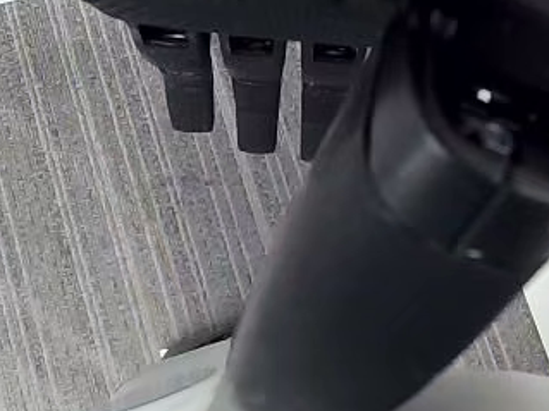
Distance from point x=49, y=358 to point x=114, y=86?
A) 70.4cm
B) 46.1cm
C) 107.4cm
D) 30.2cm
D
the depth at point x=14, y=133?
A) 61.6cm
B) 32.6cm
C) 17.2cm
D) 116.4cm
A
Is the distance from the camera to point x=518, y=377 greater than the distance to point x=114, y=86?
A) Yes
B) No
B
